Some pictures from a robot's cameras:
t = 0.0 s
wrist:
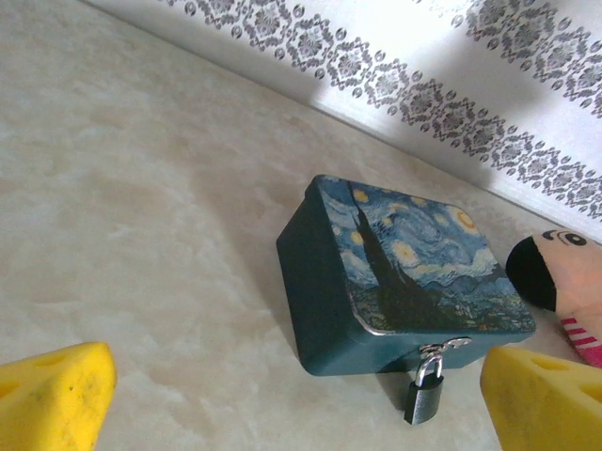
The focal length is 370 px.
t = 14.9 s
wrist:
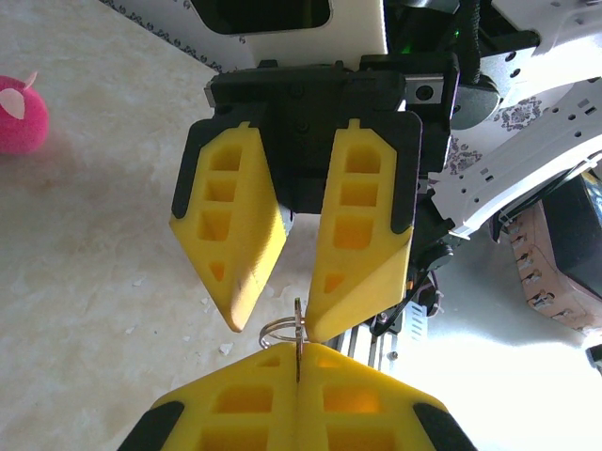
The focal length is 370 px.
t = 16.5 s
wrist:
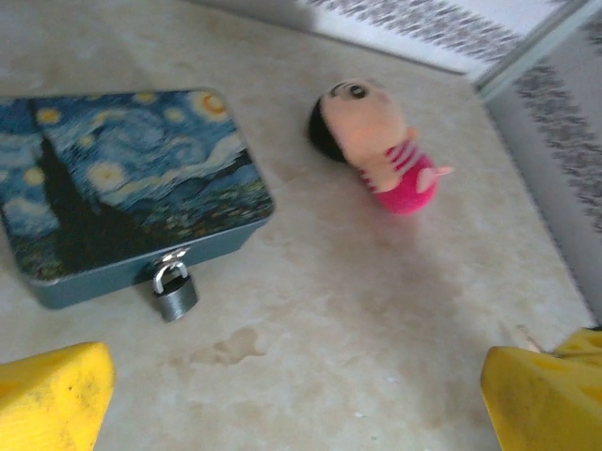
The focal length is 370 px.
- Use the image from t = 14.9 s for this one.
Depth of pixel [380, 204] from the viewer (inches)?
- Around 4.2 inches.
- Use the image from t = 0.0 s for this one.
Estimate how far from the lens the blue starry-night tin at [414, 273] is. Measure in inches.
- It's about 10.0 inches away.
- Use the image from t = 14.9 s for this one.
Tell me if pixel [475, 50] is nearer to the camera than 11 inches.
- Yes.
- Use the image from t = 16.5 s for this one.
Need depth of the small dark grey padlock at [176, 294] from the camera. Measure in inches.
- Depth: 11.1 inches.
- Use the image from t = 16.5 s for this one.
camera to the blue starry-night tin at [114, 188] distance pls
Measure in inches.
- Depth: 9.6 inches.
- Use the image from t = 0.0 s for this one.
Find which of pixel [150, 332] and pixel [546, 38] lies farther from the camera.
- Farther: pixel [546, 38]
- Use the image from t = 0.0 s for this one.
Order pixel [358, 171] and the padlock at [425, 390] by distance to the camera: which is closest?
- That would be the padlock at [425, 390].
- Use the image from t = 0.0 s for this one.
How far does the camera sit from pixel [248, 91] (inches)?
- It's roughly 18.4 inches from the lens.
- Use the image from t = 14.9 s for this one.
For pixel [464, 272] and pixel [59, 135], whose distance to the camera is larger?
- The farther one is pixel [464, 272].
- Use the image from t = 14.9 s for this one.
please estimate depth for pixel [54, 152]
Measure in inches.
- The depth is 17.1 inches.
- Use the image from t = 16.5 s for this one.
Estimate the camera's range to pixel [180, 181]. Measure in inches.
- 10.6 inches.
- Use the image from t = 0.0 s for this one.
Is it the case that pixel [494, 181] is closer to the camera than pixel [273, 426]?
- No.
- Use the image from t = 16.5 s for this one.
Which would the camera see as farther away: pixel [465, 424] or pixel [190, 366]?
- Pixel [465, 424] is further.
